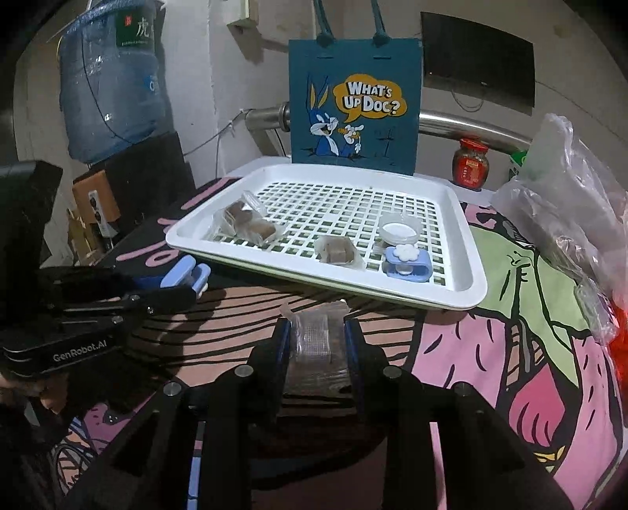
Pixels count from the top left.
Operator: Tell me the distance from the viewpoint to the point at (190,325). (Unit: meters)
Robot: roughly 0.179 m
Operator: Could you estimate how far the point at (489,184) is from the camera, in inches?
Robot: roughly 49.1 in
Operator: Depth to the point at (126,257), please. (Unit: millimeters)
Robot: roughly 259 mm
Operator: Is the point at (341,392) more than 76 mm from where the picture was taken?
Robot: yes
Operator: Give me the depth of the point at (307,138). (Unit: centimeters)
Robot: roughly 44.9 cm
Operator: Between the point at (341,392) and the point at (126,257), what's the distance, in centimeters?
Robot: roughly 31.7 cm
